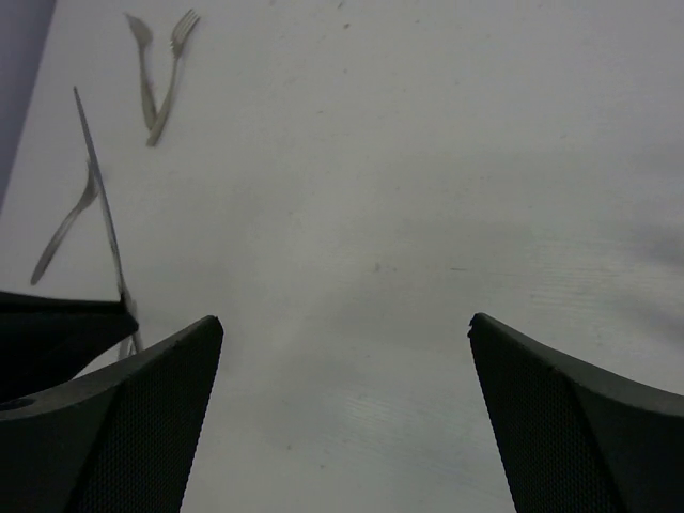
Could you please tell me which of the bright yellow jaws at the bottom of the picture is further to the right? The jaws at the bottom of the picture are actually black, not bright yellow, and one is on the left and the other on the right.
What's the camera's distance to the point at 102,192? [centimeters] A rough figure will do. 52cm.
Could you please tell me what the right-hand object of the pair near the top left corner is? A fork
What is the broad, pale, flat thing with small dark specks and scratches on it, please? A white, table-like surface
